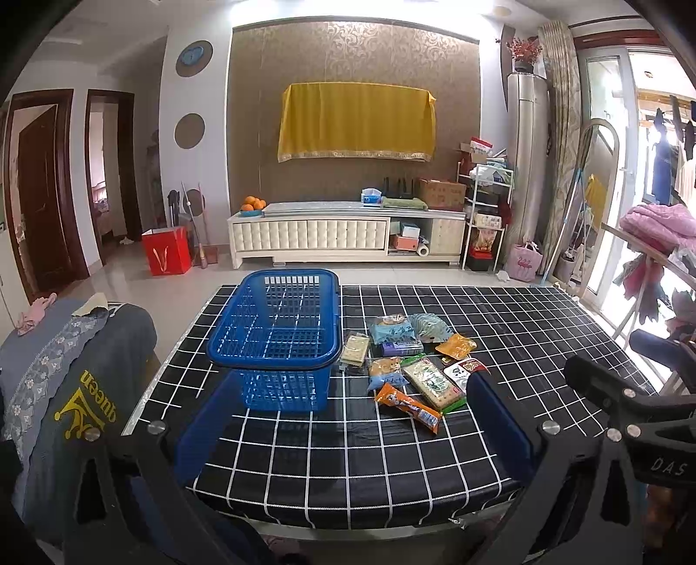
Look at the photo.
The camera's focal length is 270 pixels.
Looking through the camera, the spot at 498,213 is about 64.7in away.
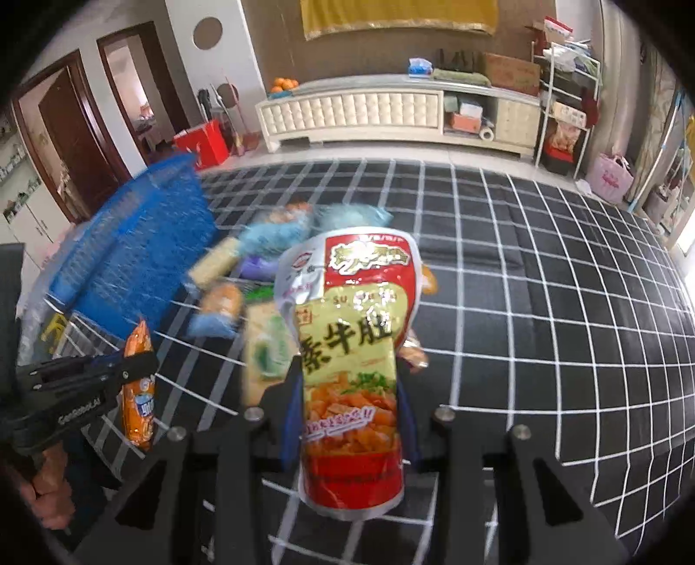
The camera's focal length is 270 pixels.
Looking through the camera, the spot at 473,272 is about 10.3in away.
